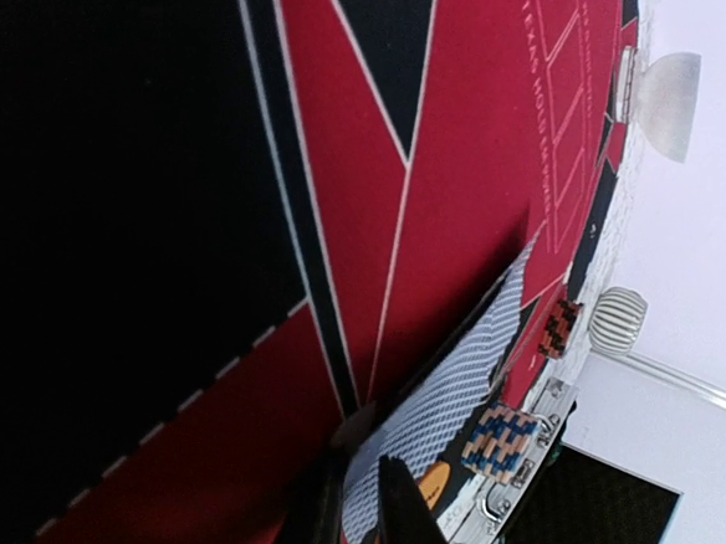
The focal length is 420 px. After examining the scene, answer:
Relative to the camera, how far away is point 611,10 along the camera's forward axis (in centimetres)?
17.4

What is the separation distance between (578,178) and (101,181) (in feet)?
0.710

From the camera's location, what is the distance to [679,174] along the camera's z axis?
535 millimetres

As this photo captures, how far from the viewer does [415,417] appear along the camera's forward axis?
4.30 inches

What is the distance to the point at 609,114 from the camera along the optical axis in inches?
8.97

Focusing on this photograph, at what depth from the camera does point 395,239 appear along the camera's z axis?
0.083 meters

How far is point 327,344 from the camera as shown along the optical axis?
0.253 feet

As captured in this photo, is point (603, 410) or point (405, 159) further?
point (603, 410)

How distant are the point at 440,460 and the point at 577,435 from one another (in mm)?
852

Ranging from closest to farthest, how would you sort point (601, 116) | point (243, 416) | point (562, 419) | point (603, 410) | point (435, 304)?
point (243, 416), point (435, 304), point (601, 116), point (562, 419), point (603, 410)

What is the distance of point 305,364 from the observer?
0.074 m

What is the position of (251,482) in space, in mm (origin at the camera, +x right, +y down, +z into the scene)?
(-21, 41, 74)

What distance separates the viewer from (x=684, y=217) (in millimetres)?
578

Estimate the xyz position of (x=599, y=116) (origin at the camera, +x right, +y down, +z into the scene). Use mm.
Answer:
(135, -88, 204)

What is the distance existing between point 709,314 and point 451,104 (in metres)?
0.900

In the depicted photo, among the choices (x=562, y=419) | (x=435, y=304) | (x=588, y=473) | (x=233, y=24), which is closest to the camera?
(x=233, y=24)

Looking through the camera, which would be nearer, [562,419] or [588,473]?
[562,419]

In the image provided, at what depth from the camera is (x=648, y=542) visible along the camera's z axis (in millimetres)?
384

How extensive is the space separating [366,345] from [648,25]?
505 mm

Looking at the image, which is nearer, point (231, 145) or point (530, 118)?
point (231, 145)

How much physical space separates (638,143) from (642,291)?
1.323 feet

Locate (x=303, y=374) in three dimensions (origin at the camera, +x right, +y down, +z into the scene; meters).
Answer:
(-0.011, 0.019, 0.075)

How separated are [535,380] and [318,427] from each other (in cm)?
25.8
